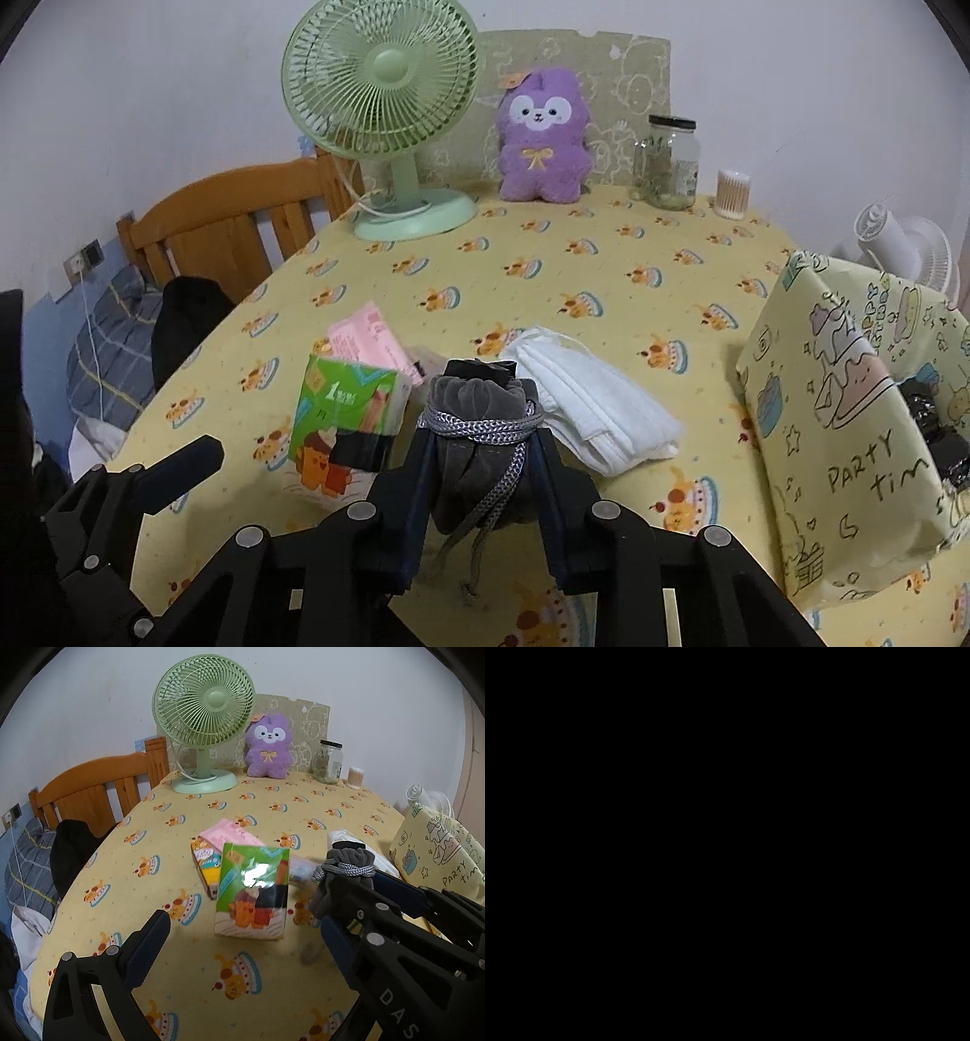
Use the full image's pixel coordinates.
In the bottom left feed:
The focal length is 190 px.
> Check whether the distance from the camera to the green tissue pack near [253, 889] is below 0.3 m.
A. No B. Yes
B
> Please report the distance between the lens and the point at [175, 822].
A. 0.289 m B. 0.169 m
A
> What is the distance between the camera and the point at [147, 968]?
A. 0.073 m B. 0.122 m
A
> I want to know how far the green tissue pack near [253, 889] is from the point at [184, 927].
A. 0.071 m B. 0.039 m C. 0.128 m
A
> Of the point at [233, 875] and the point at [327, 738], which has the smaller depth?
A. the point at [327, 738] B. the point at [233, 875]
B
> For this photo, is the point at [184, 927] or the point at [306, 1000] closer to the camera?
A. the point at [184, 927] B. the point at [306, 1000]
B
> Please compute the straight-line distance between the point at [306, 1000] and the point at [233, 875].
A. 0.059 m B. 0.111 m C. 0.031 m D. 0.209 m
B
